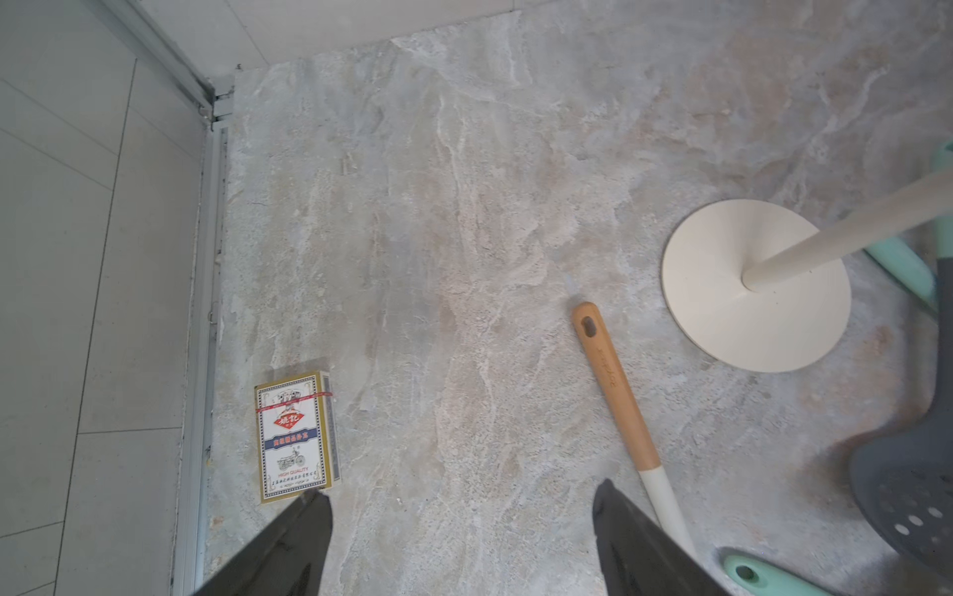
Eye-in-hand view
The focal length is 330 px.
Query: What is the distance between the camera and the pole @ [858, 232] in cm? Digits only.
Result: 18.3
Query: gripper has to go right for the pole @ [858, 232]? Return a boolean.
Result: True
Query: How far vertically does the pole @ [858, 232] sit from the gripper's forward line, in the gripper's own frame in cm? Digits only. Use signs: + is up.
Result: 4.2
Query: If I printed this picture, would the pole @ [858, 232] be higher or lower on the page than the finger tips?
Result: Higher
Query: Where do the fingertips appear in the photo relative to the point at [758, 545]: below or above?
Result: Above
